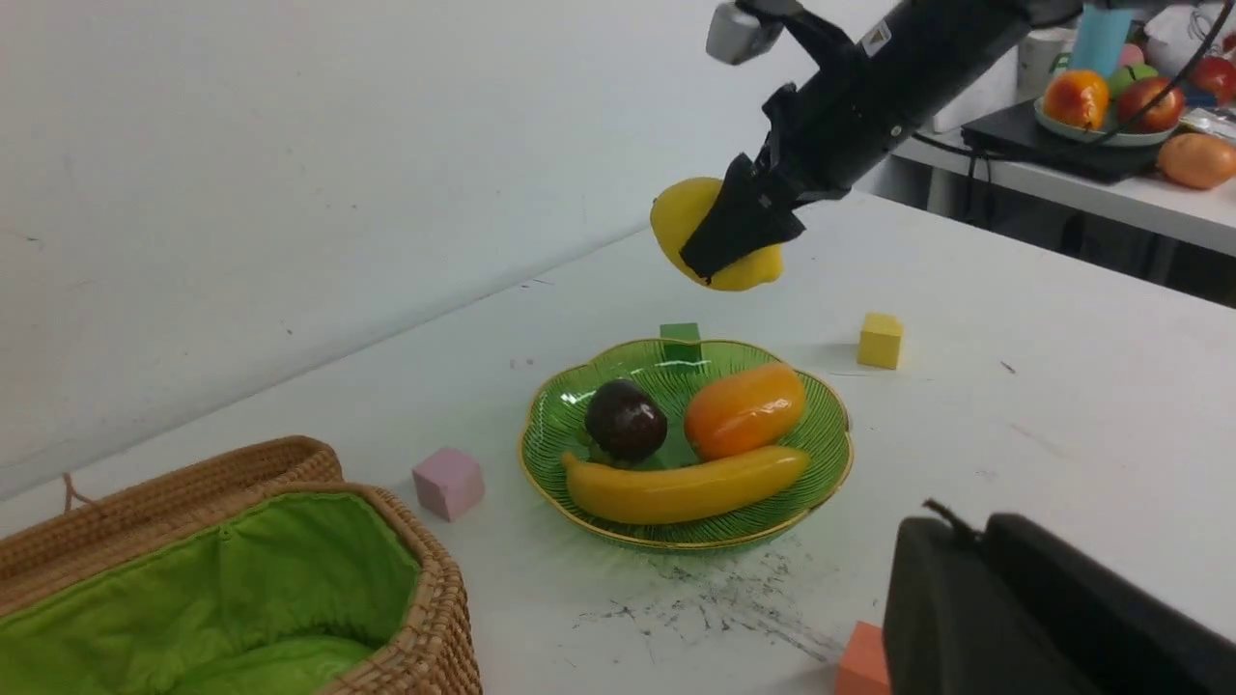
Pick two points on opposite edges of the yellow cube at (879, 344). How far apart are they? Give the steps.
Physical size ≈ 4.7 cm
Endpoints: (876, 366), (884, 314)
Size in pixels = √((884 − 876)² + (366 − 314)²) = 53 px
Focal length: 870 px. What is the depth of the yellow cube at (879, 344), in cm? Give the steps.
Distance from the camera = focal length × physical size / size in pixels = 870 × 4.7 / 53 = 77.2 cm
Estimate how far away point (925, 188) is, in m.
1.42
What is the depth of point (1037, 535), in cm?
10.7
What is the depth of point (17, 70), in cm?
56.5
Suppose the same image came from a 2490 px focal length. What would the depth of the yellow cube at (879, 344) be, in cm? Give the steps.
Distance from the camera = focal length × physical size / size in pixels = 2490 × 4.7 / 53 = 220.8 cm
